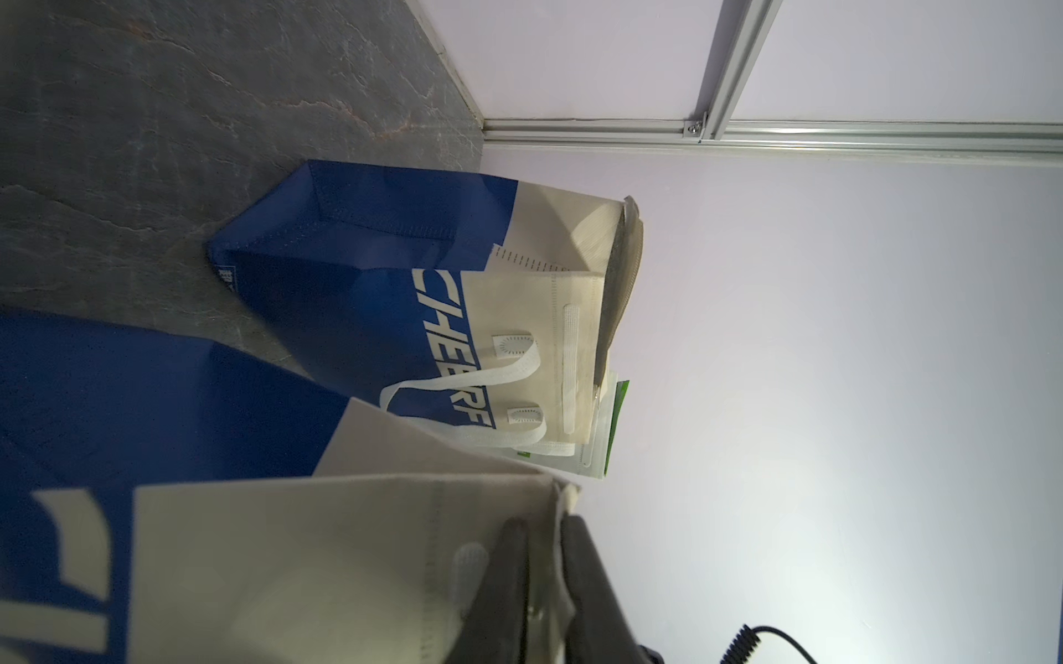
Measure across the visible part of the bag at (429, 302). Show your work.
Physical size ≈ 27.4 cm
Edges: (215, 268), (614, 332)
Size in pixels = √((614 - 215)² + (332 - 268)²) = 404 px
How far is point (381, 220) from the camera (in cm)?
27.8
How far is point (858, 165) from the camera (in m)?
0.589
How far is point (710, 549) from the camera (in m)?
0.622
